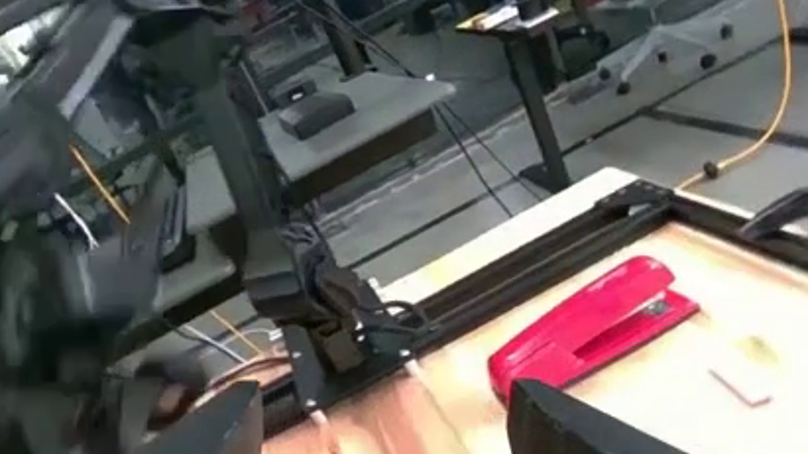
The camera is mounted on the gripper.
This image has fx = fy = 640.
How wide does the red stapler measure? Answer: 6.0 centimeters
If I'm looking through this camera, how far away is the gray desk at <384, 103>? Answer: 106.8 centimeters
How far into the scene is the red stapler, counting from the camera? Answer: 51.2 centimeters
